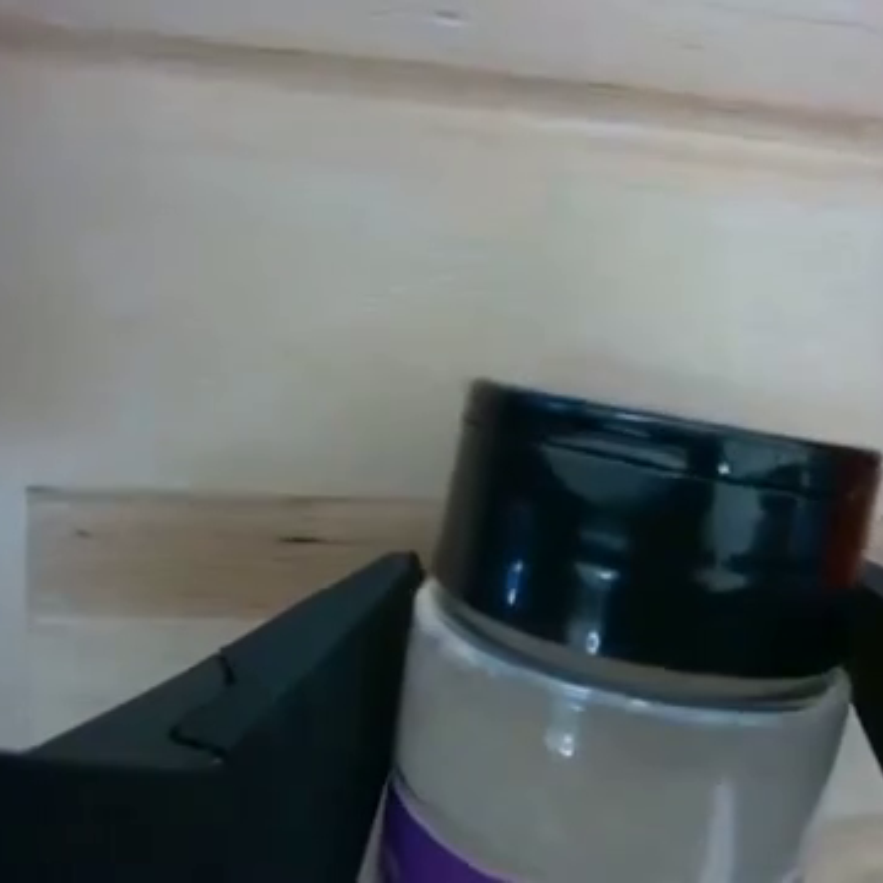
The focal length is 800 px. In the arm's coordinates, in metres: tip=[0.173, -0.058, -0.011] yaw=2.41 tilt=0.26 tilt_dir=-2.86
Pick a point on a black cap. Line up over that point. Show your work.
Black cap: at (651, 540)
Going straight down, the gripper lands at: (627, 587)
Offset right in the picture ≈ -0.004 m
Offset up in the picture ≈ 0.015 m
Picture right, in the arm's axes = (cos(yaw), sin(yaw)) = (cos(2.41), sin(2.41)) = (-0.744, 0.668)
Picture up, in the arm's axes = (-sin(yaw), cos(yaw)) = (-0.668, -0.744)
Move = offset right × picture right + offset up × picture up = -0.004 × (-0.744, 0.668) + 0.015 × (-0.668, -0.744) = (-0.007, -0.014) m
Goal = tip + move = (0.173, -0.058) + (-0.007, -0.014) = (0.166, -0.072) m
Distance to move = √((-0.007)² + (-0.014)²) = 0.016 m
Lined up to begin with (within 0.02 m)? 0.016 < 0.02, so yes
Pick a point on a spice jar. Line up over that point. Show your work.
Spice jar: at (624, 712)
Going straight down, the gripper lands at: (627, 587)
Offset right in the picture ≈ -0.008 m
Offset up in the picture ≈ -0.002 m
Picture right, in the arm's axes = (cos(yaw), sin(yaw)) = (cos(2.41), sin(2.41)) = (-0.744, 0.668)
Picture up, in the arm's axes = (-sin(yaw), cos(yaw)) = (-0.668, -0.744)
Move = offset right × picture right + offset up × picture up = -0.008 × (-0.744, 0.668) + (-0.002) × (-0.668, -0.744) = (0.007, -0.004) m
Goal = tip + move = (0.173, -0.058) + (0.007, -0.004) = (0.180, -0.062) m
Distance to move = √(0.007² + (-0.004)²) = 0.008 m
Lined up to begin with (within 0.02 m)? 0.008 < 0.02, so yes
